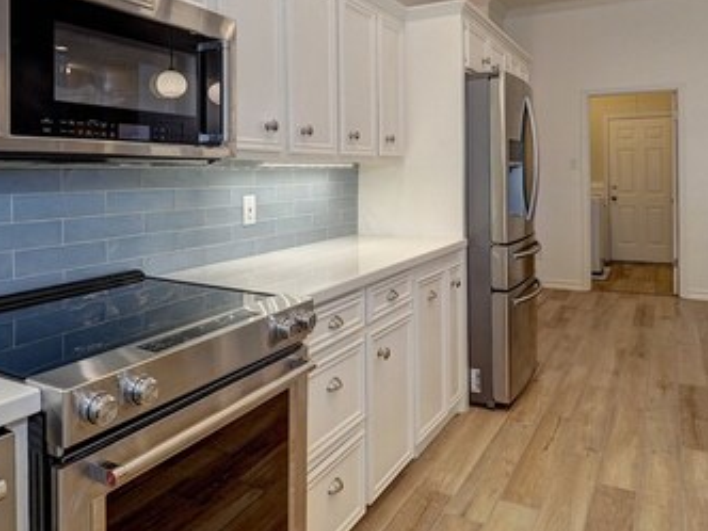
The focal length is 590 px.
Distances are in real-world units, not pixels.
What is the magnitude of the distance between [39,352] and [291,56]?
1443mm

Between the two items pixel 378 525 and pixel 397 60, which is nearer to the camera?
pixel 378 525

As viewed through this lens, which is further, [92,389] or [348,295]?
[348,295]

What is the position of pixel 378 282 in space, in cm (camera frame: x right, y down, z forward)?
(9, 5, 223)

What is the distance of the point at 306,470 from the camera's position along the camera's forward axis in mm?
1786

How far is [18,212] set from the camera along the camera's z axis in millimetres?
1585

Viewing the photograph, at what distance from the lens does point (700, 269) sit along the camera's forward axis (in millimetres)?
5871

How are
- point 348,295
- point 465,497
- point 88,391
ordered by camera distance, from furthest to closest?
point 465,497, point 348,295, point 88,391

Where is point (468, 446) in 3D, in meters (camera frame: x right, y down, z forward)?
(0.54, 0.83, 2.92)

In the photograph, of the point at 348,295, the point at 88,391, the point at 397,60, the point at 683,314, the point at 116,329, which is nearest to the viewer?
the point at 88,391

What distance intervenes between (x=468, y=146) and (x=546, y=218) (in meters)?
3.59

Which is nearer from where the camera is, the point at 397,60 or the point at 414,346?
the point at 414,346

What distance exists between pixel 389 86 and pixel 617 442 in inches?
81.4

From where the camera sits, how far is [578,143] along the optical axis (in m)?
6.20

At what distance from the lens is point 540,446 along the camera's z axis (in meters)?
2.91

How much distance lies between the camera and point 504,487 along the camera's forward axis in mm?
2566

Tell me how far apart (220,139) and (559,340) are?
3.71 metres

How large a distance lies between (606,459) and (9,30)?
281 cm

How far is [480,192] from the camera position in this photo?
318 centimetres

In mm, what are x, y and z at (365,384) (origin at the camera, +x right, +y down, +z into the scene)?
(41, 418, 2210)

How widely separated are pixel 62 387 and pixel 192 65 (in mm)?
986

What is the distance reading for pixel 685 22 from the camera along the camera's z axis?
18.4 ft

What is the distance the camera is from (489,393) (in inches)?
132
